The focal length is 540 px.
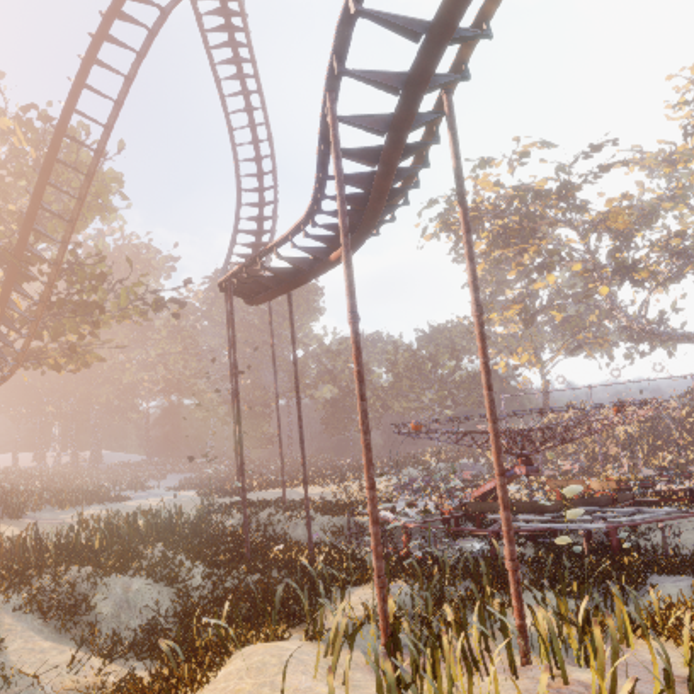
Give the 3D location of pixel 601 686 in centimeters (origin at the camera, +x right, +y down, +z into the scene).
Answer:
(260, 351, 579)

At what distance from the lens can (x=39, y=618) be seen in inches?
427

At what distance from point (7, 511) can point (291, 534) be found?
1617 centimetres

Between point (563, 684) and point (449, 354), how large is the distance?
229 ft

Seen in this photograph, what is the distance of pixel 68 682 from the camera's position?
878cm

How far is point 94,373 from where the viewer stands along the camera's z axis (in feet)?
203

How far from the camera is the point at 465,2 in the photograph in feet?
24.1

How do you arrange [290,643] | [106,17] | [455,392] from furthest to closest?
1. [455,392]
2. [106,17]
3. [290,643]

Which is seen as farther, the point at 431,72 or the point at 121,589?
the point at 121,589

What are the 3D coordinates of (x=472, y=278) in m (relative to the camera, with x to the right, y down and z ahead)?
(2.03, -1.13, 9.22)

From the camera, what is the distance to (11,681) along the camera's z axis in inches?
336

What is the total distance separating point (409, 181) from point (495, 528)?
404 inches

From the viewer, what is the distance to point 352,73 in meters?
8.60

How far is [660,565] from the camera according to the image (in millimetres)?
14072

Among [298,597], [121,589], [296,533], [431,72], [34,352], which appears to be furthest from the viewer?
[34,352]

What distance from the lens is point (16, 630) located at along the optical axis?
10301 millimetres

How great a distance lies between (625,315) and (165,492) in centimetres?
4151

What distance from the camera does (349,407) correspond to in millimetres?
64595

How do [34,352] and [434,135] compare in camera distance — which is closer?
[434,135]

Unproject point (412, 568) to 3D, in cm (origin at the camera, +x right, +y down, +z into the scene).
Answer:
(181, 635, 1564)

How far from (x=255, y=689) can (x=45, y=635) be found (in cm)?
573

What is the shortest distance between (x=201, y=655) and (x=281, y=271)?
34.8 feet

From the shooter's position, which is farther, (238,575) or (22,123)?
(22,123)
